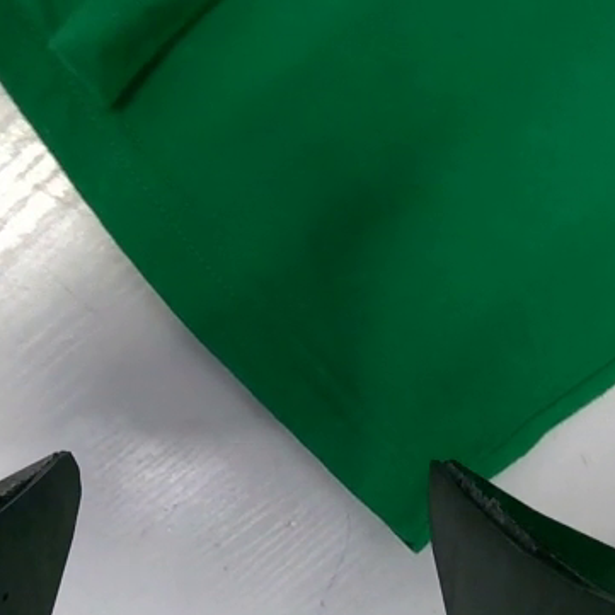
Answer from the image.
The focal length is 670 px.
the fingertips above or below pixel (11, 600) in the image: above
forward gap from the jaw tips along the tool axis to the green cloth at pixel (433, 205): 7.7 cm
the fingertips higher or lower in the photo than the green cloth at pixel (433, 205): lower
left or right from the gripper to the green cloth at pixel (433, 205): right
